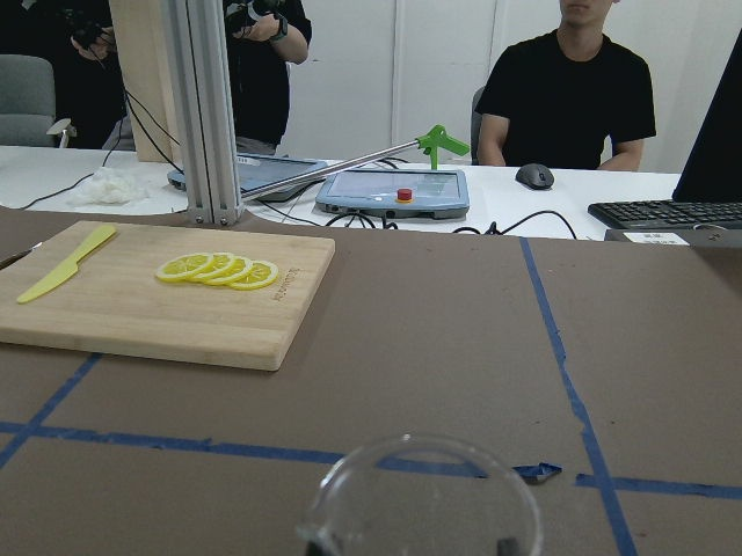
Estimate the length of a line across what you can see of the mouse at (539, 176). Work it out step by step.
Physical span ≈ 8.1 cm
Edges: (516, 176), (553, 176)
Span in pixels = 553 − 516 = 37 px
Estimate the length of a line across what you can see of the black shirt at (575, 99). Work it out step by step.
Physical span ≈ 49.5 cm
Edges: (483, 96), (652, 103)
Span in pixels = √((652 − 483)² + (103 − 96)²) = 169 px
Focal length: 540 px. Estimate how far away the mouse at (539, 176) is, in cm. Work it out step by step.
Distance = focal length × physical span ÷ span in pixels = 540 × 8.1 ÷ 37 = 118.2 cm
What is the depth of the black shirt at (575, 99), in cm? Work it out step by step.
Distance = focal length × physical span ÷ span in pixels = 540 × 49.5 ÷ 169 = 158.2 cm
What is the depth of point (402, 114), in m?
2.50
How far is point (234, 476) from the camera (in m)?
0.34
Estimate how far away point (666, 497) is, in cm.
33.6
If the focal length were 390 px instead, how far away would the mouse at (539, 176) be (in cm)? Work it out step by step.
Distance = focal length × physical span ÷ span in pixels = 390 × 8.1 ÷ 37 = 85.4 cm
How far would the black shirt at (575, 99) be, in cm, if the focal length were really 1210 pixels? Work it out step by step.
Distance = focal length × physical span ÷ span in pixels = 1210 × 49.5 ÷ 169 = 354.4 cm
